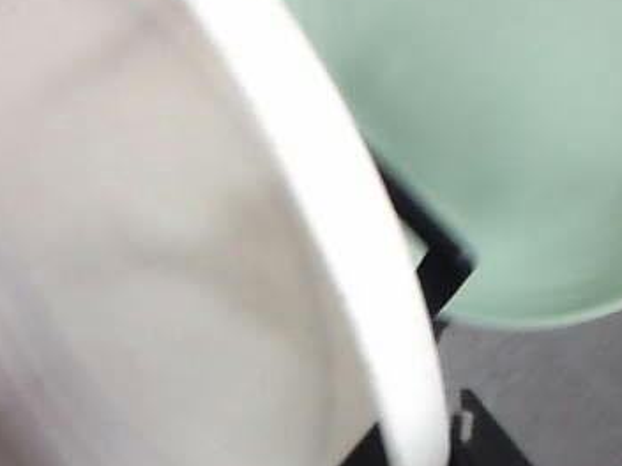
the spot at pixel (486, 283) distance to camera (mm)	281
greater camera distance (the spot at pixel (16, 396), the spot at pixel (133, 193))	spot at pixel (16, 396)
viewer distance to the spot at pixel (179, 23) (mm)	128
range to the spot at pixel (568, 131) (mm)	257
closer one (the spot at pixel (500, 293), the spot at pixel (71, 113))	spot at pixel (71, 113)
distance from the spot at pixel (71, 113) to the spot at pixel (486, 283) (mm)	166
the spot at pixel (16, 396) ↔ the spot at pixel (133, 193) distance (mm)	111
